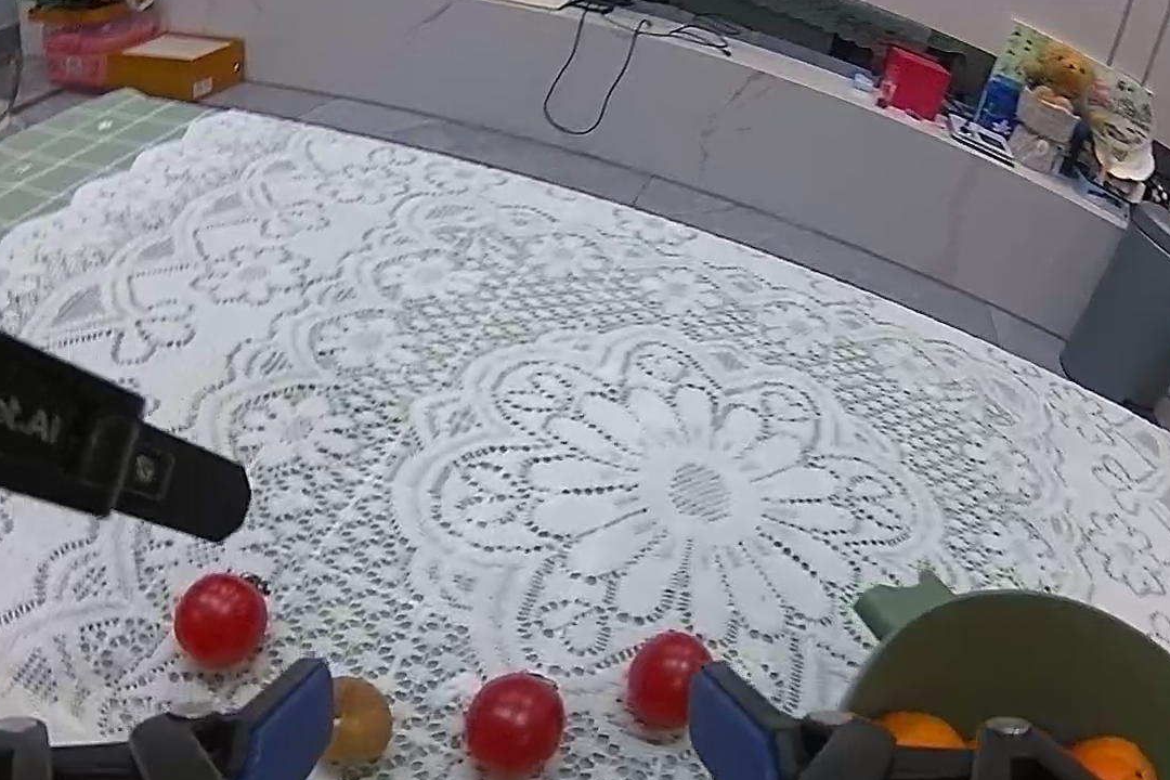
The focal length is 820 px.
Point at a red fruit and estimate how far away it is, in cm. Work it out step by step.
Position in the image: (516, 723)
Edges: (463, 730), (564, 730)
Size in pixels = 564 − 463 = 101 px
Real size ≈ 3.1 cm
Depth = focal length × real size ÷ size in pixels = 820 × 3.1 ÷ 101 = 25.2 cm
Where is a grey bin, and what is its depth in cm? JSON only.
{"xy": [1151, 304], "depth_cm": 117.8}
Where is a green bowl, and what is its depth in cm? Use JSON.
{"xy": [1067, 653], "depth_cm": 22.4}
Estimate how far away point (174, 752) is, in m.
0.082
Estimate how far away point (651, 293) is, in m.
0.480
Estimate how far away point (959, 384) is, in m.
0.466
